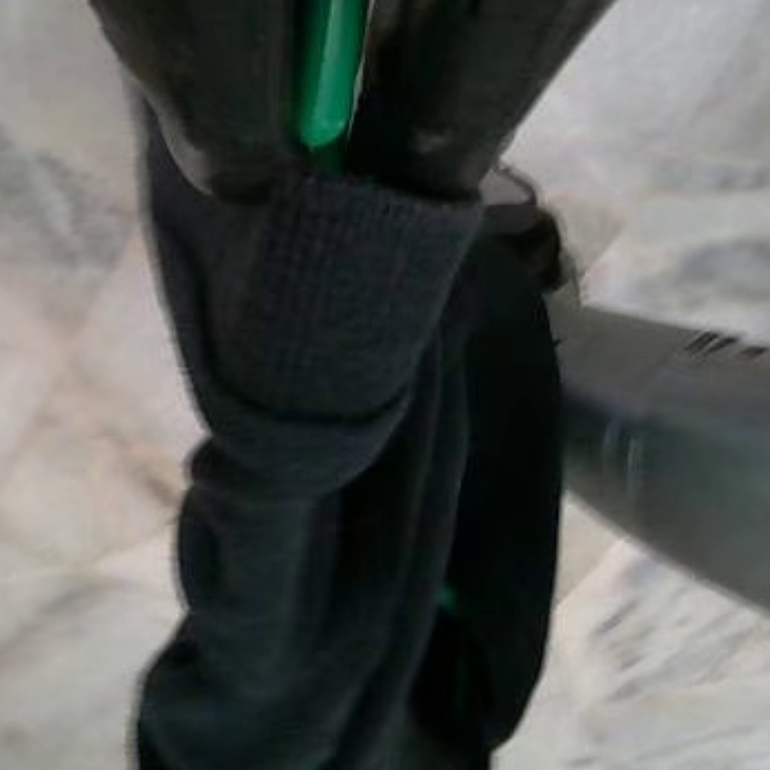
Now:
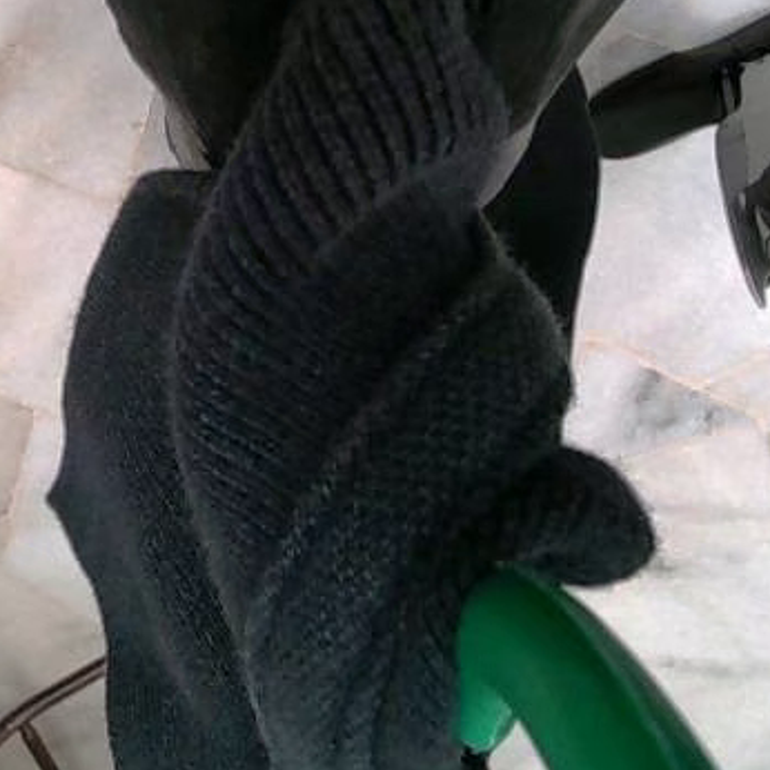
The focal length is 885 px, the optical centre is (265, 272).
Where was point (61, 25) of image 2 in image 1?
out of view
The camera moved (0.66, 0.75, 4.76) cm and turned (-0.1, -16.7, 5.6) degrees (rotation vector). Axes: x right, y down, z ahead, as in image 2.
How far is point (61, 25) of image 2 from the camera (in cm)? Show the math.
Same point in image 1: out of view, so can't triangulate
Depth ≈ 73.7 cm
